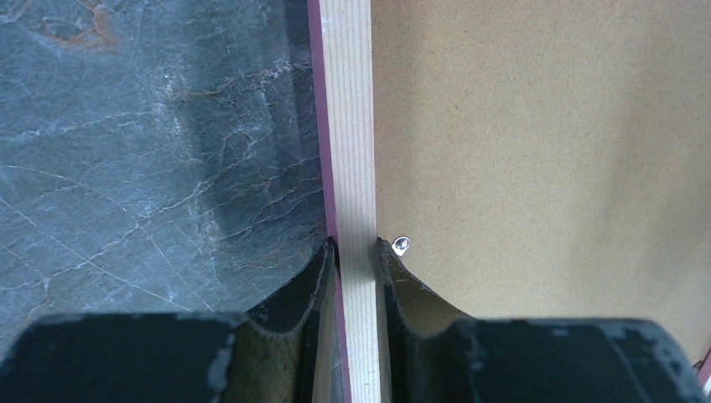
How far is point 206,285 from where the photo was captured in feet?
0.49

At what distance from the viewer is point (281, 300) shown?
0.08 meters

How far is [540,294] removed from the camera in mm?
215

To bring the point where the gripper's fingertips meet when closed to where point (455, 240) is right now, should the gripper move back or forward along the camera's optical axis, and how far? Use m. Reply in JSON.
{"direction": "forward", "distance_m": 0.026}

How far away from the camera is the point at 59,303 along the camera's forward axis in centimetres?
13.3

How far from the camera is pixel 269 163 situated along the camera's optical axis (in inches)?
5.32

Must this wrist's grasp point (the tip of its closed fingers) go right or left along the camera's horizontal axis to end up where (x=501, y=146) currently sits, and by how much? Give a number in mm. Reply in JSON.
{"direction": "right", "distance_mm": 64}

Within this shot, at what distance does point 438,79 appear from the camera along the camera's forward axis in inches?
5.43

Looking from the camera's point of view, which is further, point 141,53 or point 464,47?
point 464,47

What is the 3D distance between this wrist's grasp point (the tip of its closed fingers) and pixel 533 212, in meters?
0.10

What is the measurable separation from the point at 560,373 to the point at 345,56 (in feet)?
0.35

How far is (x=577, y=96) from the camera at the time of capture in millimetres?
162

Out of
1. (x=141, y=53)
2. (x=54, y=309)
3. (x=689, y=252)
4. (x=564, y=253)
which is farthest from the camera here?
(x=689, y=252)

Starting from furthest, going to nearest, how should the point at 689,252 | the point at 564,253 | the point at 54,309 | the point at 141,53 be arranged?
the point at 689,252, the point at 564,253, the point at 54,309, the point at 141,53

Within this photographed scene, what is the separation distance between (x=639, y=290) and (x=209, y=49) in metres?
0.29

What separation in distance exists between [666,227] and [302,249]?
9.04 inches

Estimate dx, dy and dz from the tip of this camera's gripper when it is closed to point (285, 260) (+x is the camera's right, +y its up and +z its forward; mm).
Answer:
(-30, -6, 6)

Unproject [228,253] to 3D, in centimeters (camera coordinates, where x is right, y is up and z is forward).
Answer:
(-5.4, -2.0, 14.6)

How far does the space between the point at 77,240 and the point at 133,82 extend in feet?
0.20

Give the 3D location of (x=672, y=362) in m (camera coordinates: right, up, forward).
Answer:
(0.027, -0.014, 0.032)

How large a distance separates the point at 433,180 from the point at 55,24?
0.442 feet

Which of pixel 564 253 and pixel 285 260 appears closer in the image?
pixel 285 260

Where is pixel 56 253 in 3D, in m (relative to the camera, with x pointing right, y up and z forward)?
(-0.106, -0.018, 0.125)

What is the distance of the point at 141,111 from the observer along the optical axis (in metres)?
0.12

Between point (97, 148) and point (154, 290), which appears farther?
point (154, 290)

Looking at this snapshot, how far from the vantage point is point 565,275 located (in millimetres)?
215
